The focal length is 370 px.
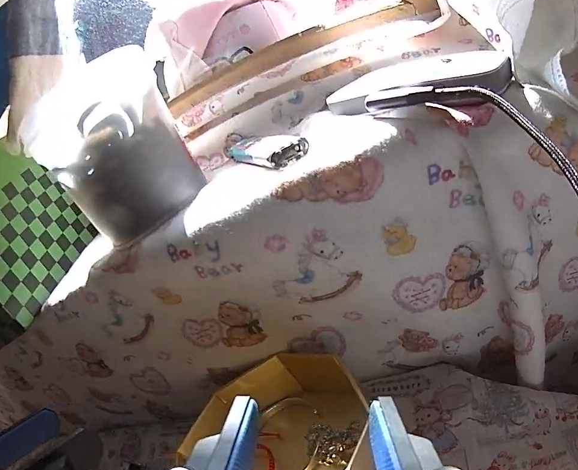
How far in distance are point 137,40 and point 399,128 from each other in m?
0.29

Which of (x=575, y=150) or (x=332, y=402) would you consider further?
(x=332, y=402)

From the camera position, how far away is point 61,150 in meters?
0.17

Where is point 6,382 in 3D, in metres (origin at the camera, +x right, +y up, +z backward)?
(-0.299, -0.132, -0.278)

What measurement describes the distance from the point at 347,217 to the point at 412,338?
90 millimetres

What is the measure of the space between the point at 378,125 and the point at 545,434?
18.0 cm

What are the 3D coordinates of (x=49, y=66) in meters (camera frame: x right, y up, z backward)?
(-0.142, 0.109, -0.170)

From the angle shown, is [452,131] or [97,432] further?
[97,432]

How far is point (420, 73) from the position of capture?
0.16 m

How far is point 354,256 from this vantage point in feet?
0.55

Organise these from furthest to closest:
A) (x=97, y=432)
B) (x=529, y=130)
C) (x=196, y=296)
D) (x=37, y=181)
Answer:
1. (x=97, y=432)
2. (x=37, y=181)
3. (x=196, y=296)
4. (x=529, y=130)

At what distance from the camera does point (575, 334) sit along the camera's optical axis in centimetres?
18.4

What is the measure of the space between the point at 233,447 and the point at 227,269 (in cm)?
10.7

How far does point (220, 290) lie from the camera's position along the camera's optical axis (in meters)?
0.20

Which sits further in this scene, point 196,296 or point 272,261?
point 196,296

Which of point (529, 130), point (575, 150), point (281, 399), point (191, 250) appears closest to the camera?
point (529, 130)

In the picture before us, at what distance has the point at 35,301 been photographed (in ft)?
0.73

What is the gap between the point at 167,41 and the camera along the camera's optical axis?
0.30 metres

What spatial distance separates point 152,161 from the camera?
0.648 ft

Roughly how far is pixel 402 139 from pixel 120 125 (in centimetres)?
14.3

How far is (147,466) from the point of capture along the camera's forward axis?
0.23 metres

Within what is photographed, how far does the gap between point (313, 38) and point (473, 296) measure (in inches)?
8.80

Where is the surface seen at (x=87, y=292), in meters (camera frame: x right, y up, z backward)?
(-0.129, -0.030, -0.208)
